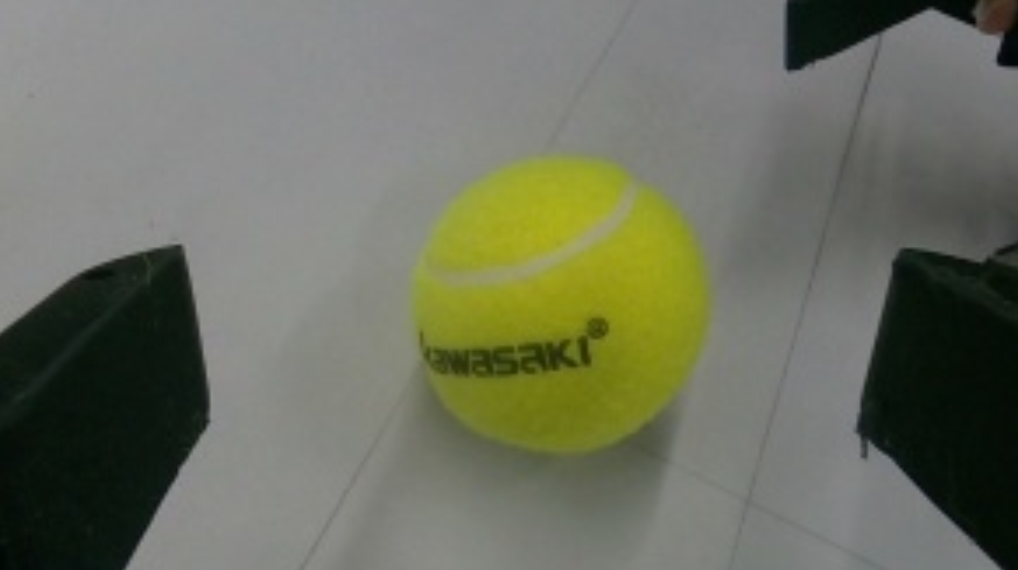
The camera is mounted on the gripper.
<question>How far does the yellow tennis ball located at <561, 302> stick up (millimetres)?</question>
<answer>approx. 65 mm</answer>
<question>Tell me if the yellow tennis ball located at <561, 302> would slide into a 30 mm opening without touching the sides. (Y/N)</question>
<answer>N</answer>
